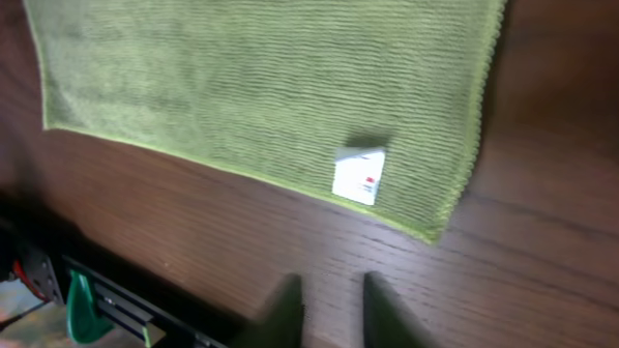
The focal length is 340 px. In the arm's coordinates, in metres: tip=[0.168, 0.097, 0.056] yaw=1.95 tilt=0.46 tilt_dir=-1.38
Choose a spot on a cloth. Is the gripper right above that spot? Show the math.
Cloth: pixel (244, 81)
Where the gripper would land: (396, 203)
Gap right in the image ≈ -0.083 m
Gap up in the image ≈ 0.051 m
Image right, in the arm's axes = (cos(yaw), sin(yaw)) = (cos(1.95), sin(1.95)) = (-0.370, 0.929)
Image up, in the arm's axes = (-sin(yaw), cos(yaw)) = (-0.929, -0.370)
Move = gap right × image right + gap up × image up = -0.083 × (-0.370, 0.929) + 0.051 × (-0.929, -0.370) = (-0.017, -0.096) m
Target = tip + move = (0.168, 0.097) + (-0.017, -0.096) = (0.151, 0.001) m
Length of the move = √((-0.017)² + (-0.096)²) = 0.097 m
Lined up (within 0.02 m)? 0.097 ≥ 0.02, so no
